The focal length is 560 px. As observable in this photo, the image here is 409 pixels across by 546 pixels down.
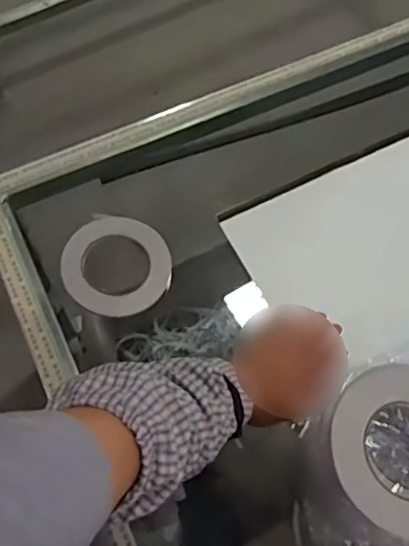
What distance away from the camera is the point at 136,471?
36.0 centimetres

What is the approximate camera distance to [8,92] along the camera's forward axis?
5.459 feet

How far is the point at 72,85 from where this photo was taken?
1.683 metres

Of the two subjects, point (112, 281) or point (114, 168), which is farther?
point (114, 168)

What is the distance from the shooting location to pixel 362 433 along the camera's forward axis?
0.510 m

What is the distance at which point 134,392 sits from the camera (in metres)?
0.382

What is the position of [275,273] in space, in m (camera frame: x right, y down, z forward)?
(0.087, 0.000, 0.699)

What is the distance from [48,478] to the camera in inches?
11.38

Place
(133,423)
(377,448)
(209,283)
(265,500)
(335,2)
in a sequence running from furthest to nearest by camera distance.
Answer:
(335,2) → (209,283) → (265,500) → (377,448) → (133,423)

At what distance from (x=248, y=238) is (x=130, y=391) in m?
0.358

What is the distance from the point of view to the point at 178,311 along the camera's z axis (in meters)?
1.121

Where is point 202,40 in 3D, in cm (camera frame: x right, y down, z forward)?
(-0.7, -72.6, 171.9)

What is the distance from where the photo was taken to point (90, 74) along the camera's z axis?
5.504 feet

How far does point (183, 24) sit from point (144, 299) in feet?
4.346

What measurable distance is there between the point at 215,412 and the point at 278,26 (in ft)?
5.415

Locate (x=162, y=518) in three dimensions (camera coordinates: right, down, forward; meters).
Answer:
(-0.064, 0.366, 0.869)

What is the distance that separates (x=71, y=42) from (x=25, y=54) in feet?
0.467

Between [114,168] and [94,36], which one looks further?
[94,36]

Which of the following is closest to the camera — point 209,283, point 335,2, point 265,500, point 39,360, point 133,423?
point 133,423

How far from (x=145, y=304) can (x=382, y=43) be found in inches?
20.91

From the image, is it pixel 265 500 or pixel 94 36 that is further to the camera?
pixel 94 36

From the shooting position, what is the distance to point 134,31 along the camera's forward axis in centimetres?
165.7

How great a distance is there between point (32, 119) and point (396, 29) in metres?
1.187
